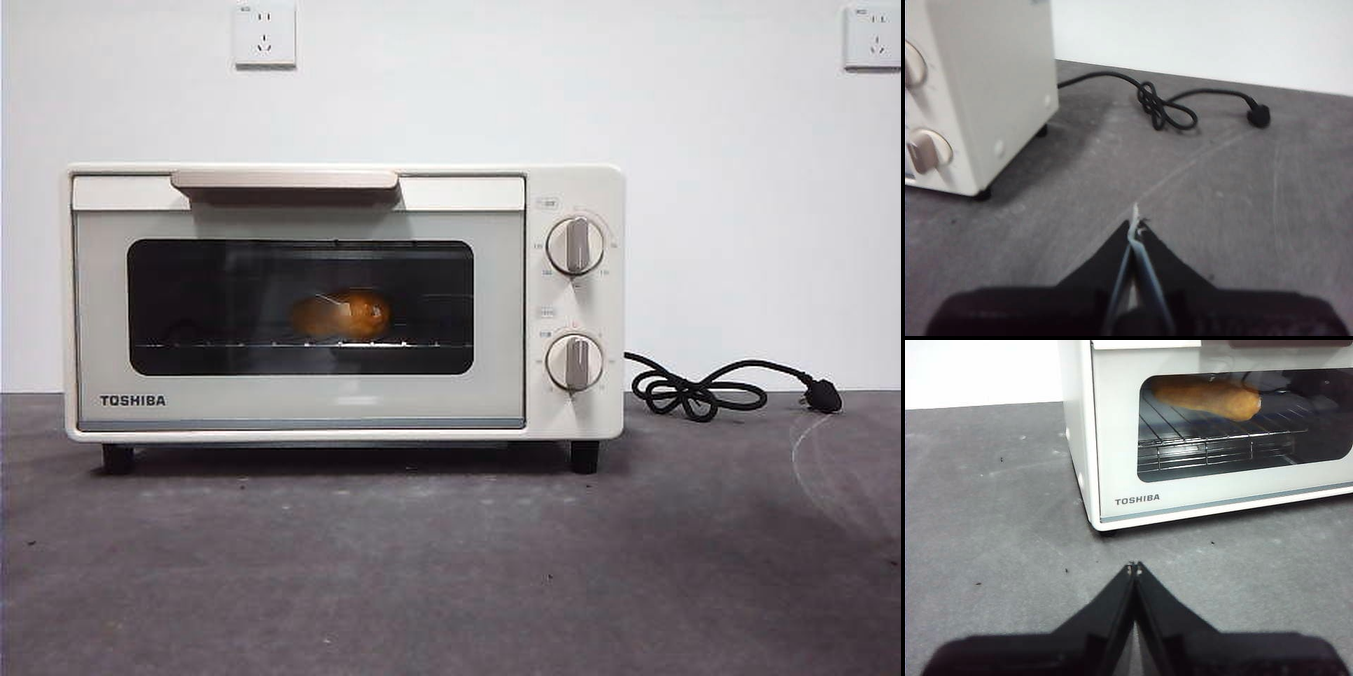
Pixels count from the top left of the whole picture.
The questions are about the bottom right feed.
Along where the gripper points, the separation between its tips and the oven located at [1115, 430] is 14 centimetres.
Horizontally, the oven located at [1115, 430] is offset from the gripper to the left.
